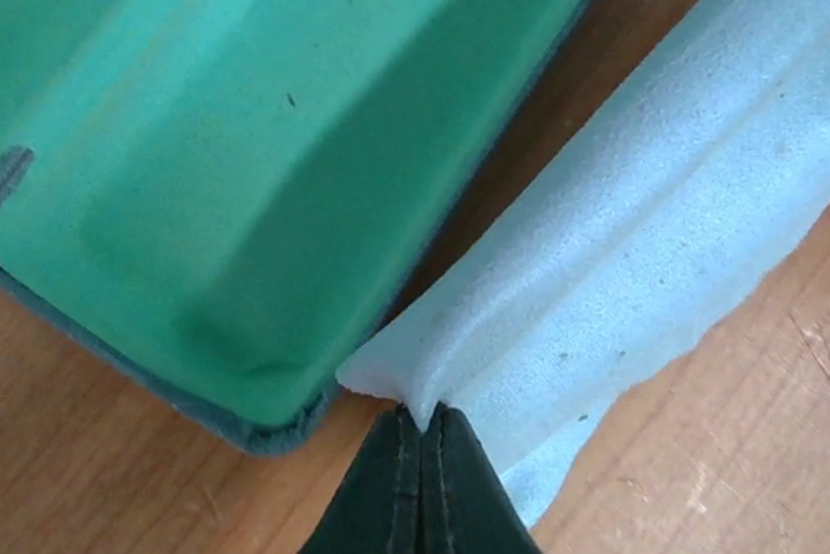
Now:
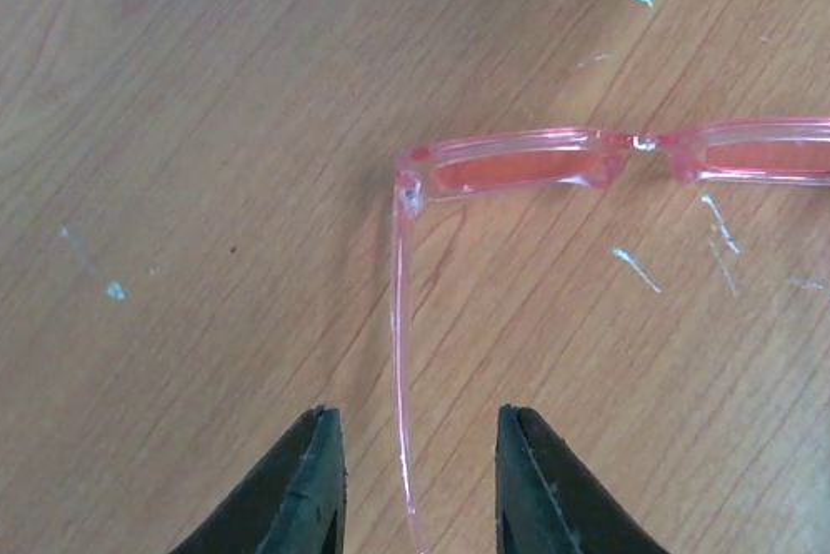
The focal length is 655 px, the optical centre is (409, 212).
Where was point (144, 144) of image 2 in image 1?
out of view
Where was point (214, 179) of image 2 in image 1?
out of view
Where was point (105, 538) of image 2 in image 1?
out of view
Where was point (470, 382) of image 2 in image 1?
out of view
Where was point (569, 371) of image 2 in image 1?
out of view
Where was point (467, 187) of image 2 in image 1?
out of view
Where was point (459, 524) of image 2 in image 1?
out of view
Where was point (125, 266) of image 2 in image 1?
out of view
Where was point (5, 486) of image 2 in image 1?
out of view
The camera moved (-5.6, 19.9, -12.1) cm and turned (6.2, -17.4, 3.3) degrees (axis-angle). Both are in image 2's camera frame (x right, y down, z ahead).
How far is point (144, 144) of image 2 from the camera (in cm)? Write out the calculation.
Match in image 1: out of view, so can't triangulate
Depth ≈ 25.4 cm
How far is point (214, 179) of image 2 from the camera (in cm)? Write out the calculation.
Match in image 1: out of view, so can't triangulate
Depth ≈ 24.4 cm
